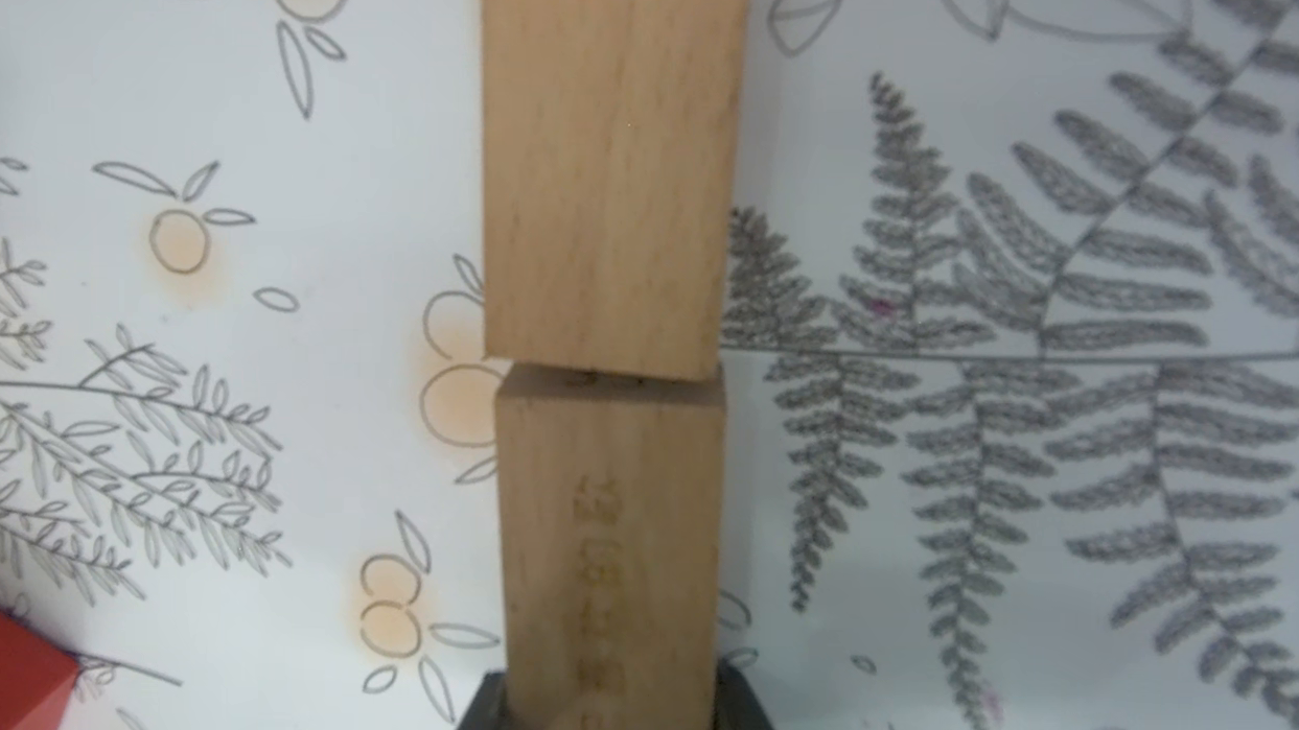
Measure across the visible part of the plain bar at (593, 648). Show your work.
Actual size ≈ 2.4 cm
Edge pixels: (508, 648), (716, 648)
Size in pixels = 716 - 508 = 208 px
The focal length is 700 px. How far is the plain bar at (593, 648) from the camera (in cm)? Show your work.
Depth = focal length × actual size / size in pixels = 700 × 2.4 / 208 = 8.1 cm
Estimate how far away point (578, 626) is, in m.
0.081
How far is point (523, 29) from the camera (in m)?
0.066
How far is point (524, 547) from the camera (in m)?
0.079
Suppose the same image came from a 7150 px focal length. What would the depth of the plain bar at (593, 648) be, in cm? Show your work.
Depth = focal length × actual size / size in pixels = 7150 × 2.4 / 208 = 82.5 cm
